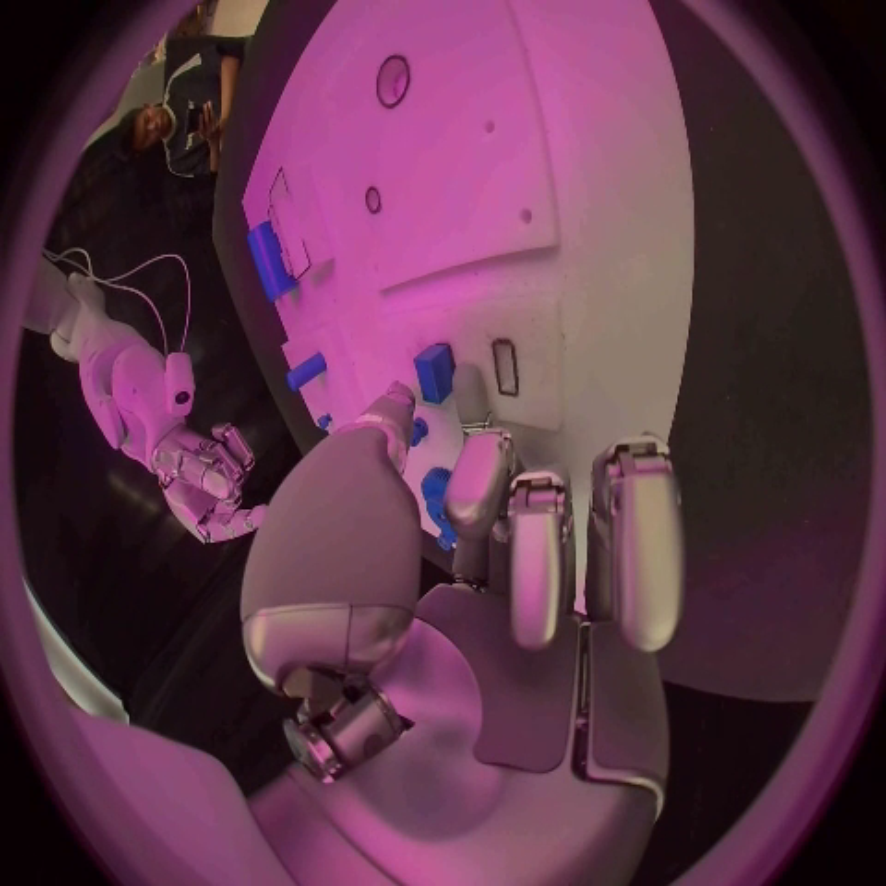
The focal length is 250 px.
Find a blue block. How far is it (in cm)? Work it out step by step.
Location: (436, 370)
Opposite edges: (418, 377), (453, 370)
Size in the image = √((453 - 418)² + (377 - 370)²) = 36 px
Actual size ≈ 2.0 cm
Distance from the camera = focal length × actual size / size in the image = 250 × 2.0 / 36 = 13.9 cm
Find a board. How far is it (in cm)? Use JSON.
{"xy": [554, 222], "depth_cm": 7.9}
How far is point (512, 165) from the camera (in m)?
0.074
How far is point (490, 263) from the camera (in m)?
0.106
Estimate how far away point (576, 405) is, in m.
0.119
